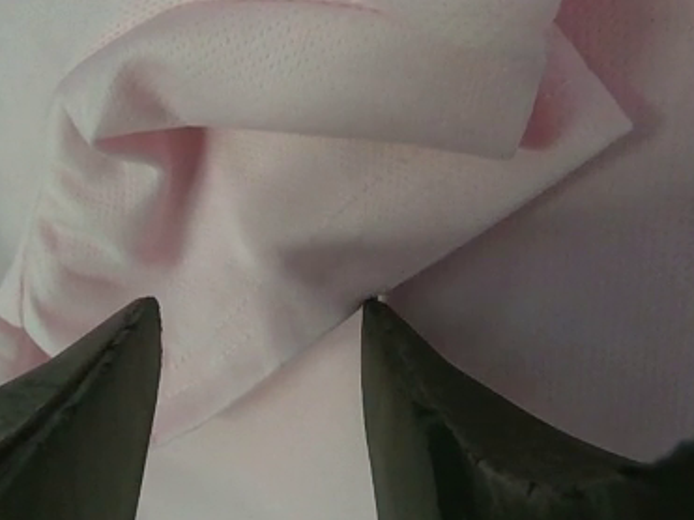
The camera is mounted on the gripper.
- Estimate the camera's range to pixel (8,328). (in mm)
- Pixel (8,328) sits about 204 millimetres away.
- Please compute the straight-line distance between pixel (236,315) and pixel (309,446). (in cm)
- Looks like 4.1 centimetres.
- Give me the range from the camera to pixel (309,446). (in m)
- About 0.187 metres from the camera.
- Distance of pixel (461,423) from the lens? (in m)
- 0.086 metres, roughly.
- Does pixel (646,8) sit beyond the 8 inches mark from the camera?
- No
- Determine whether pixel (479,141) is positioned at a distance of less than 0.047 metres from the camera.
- No
